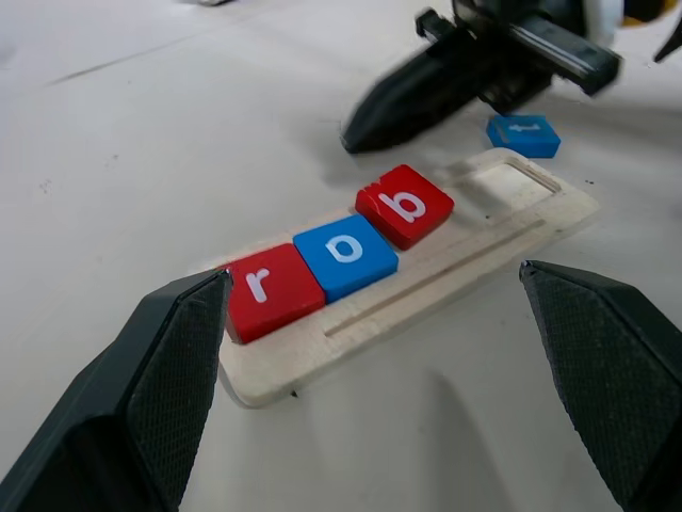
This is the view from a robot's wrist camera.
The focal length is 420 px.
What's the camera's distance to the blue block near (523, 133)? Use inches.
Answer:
8.5 in.
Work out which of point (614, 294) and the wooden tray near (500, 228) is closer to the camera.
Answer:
Point (614, 294).
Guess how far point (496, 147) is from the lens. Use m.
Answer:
0.213 m.
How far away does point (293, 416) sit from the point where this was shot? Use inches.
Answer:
4.7 in.
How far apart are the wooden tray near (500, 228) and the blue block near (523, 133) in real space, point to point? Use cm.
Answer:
7.2 cm.
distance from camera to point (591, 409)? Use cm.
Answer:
7.6 cm.
